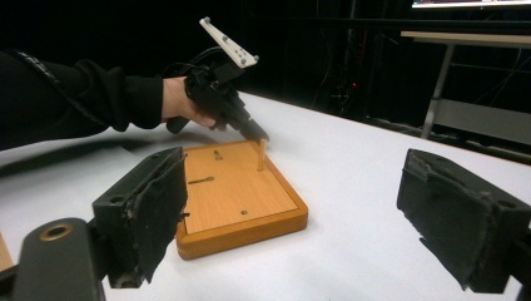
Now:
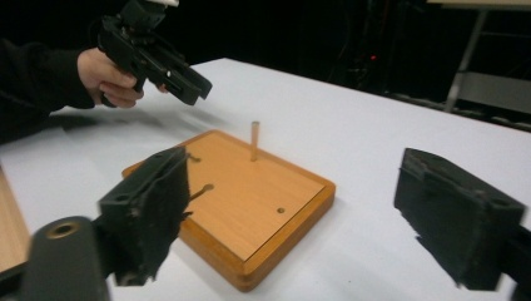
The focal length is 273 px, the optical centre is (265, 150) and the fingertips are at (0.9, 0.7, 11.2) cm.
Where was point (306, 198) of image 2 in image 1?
[272, 211]
